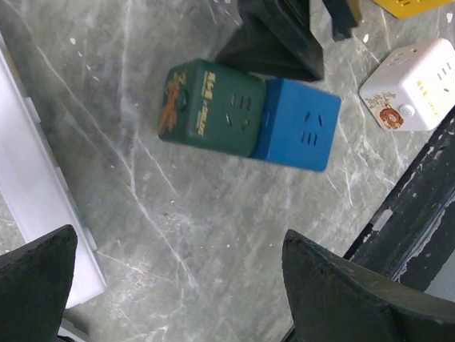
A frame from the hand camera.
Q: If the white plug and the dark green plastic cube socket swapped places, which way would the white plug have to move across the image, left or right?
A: left
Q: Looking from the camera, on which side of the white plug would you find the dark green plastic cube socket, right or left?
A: left
